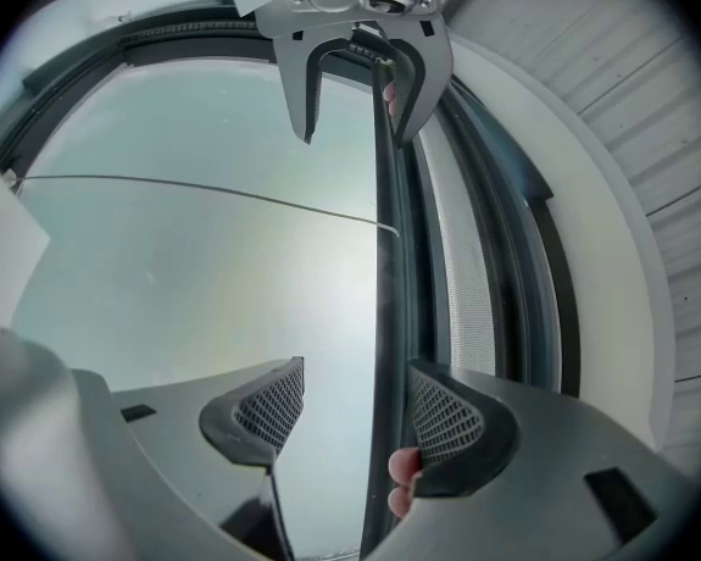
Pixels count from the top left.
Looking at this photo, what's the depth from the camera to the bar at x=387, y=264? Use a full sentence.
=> In this image, the depth of the bar at x=387, y=264 is roughly 11.5 centimeters.
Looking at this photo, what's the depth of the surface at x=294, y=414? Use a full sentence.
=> In this image, the depth of the surface at x=294, y=414 is roughly 9.7 centimeters.
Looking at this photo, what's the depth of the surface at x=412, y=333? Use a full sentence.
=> In this image, the depth of the surface at x=412, y=333 is roughly 10.7 centimeters.
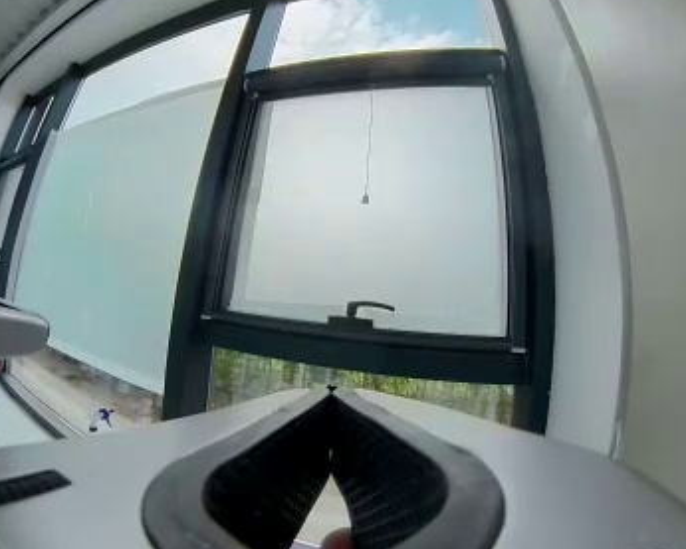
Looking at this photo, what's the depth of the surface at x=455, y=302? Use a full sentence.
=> In this image, the depth of the surface at x=455, y=302 is roughly 76.2 centimeters.
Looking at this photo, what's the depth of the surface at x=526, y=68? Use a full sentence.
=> In this image, the depth of the surface at x=526, y=68 is roughly 66.4 centimeters.
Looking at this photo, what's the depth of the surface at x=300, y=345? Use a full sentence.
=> In this image, the depth of the surface at x=300, y=345 is roughly 76.3 centimeters.
